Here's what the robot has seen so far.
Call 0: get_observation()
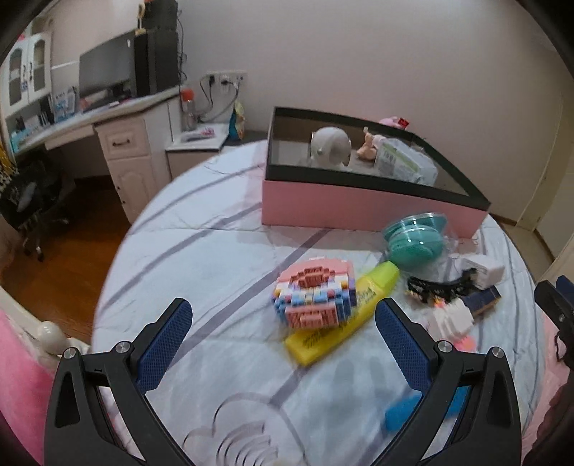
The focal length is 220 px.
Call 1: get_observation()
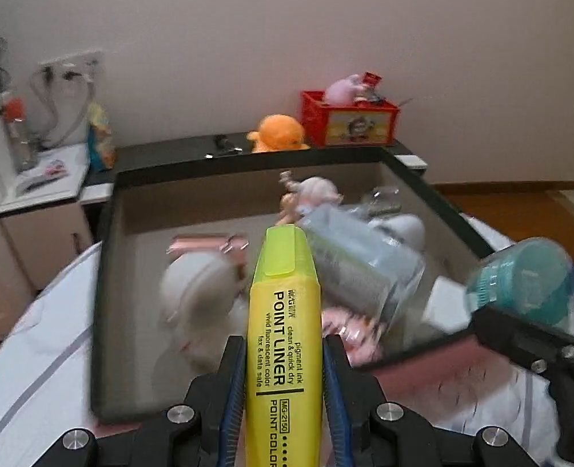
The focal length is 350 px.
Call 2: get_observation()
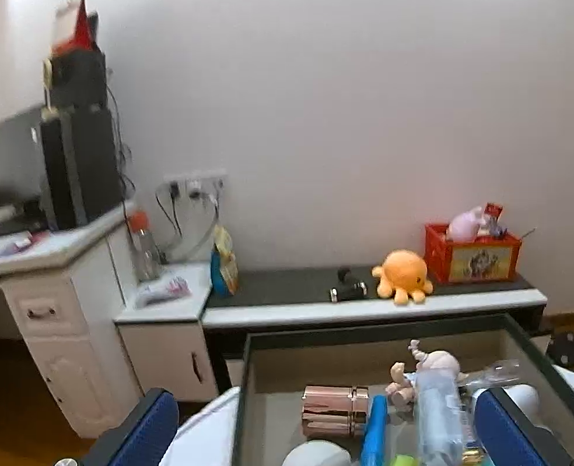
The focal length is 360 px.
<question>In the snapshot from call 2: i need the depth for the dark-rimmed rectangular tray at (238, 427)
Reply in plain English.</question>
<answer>The estimated depth of the dark-rimmed rectangular tray at (238, 427) from the camera is 231 mm.</answer>
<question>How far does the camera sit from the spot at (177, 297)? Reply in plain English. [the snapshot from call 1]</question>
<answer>The range from the camera to the spot at (177, 297) is 181 mm.</answer>
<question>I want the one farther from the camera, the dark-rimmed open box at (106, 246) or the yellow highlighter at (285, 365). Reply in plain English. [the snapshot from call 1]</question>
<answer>Of the dark-rimmed open box at (106, 246) and the yellow highlighter at (285, 365), the camera is farther from the dark-rimmed open box.</answer>
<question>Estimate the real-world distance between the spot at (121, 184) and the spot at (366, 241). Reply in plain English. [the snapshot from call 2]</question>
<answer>Straight-line distance, the spot at (121, 184) to the spot at (366, 241): 956 mm.</answer>
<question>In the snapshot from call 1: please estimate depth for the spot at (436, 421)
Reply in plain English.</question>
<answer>Along the camera's viewing axis, the spot at (436, 421) is 186 mm out.</answer>
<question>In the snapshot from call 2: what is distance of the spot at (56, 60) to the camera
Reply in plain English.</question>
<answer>The distance between the camera and the spot at (56, 60) comes out to 881 mm.</answer>
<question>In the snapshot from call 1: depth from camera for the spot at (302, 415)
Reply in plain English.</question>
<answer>The depth of the spot at (302, 415) is 92 mm.</answer>
